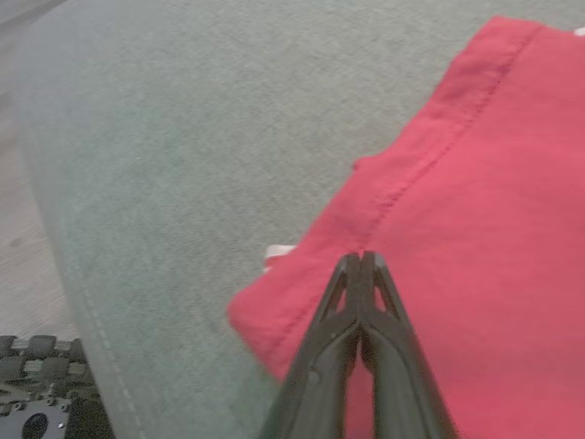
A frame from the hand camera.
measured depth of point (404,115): 172 mm
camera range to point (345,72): 207 mm
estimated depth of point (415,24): 215 mm
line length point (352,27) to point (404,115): 93 mm
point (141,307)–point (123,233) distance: 45 mm
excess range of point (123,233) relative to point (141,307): 28 mm
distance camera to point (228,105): 223 mm
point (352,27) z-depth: 232 mm
